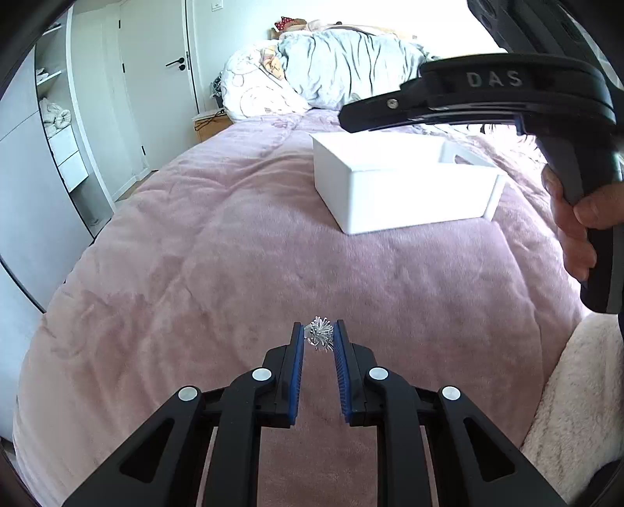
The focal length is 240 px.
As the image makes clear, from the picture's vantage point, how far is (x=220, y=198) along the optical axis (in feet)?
1.165

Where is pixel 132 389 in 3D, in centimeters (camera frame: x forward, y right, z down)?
(15.7, -17.3, 11.4)

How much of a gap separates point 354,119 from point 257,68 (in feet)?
2.936

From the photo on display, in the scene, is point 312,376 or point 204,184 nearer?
point 312,376

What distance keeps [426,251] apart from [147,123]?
2448mm

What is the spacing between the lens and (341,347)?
9.8 cm

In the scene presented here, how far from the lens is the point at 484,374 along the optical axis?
17.4cm

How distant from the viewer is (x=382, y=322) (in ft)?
0.734

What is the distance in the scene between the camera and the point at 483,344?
0.638 feet

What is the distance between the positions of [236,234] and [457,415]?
29.7cm

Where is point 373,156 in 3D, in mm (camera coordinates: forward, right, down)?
(396, 108, -206)

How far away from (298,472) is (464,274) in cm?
27.6

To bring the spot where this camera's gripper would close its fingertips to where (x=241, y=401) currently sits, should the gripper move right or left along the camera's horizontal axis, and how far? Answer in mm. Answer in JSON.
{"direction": "left", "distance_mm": 23}

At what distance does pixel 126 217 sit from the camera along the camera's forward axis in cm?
30.2

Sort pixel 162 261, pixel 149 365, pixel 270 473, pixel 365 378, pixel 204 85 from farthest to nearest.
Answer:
pixel 204 85, pixel 162 261, pixel 149 365, pixel 270 473, pixel 365 378

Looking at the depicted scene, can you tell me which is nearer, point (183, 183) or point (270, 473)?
point (270, 473)

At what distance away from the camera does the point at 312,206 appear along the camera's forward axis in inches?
13.84

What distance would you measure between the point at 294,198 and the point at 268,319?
0.203 meters

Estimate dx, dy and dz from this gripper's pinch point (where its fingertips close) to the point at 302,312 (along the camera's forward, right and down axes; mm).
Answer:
(103, -12, 8)

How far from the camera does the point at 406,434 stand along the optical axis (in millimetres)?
50

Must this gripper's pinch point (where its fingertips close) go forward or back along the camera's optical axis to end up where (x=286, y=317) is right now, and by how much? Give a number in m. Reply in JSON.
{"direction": "forward", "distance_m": 0.100}

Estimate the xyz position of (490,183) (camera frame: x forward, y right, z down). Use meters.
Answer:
(0.299, 0.291, -0.142)

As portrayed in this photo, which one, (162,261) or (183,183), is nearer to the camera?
(162,261)

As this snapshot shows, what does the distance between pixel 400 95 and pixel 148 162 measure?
264.9 centimetres

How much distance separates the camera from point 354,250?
0.290 meters

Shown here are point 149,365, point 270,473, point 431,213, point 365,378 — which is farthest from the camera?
point 431,213

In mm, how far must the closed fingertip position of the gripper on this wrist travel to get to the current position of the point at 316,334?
5
